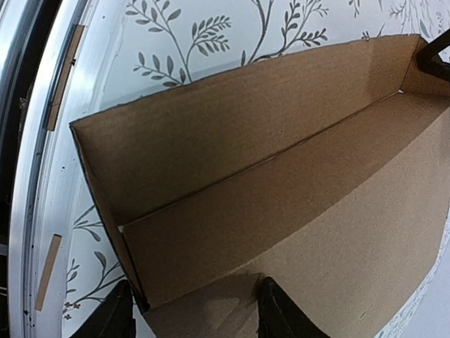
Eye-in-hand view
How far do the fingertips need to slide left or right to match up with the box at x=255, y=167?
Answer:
right by 3.4 centimetres
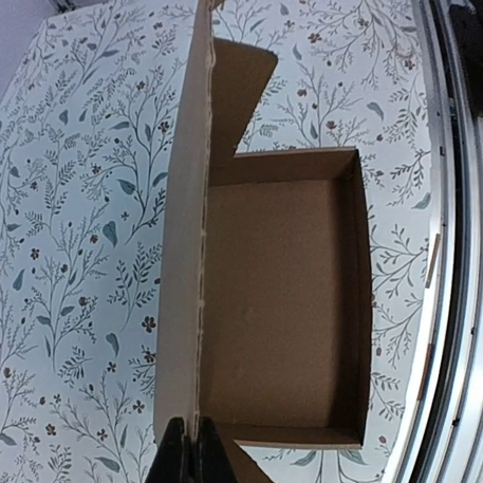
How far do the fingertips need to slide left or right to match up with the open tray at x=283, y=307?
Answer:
right by 8.8 centimetres
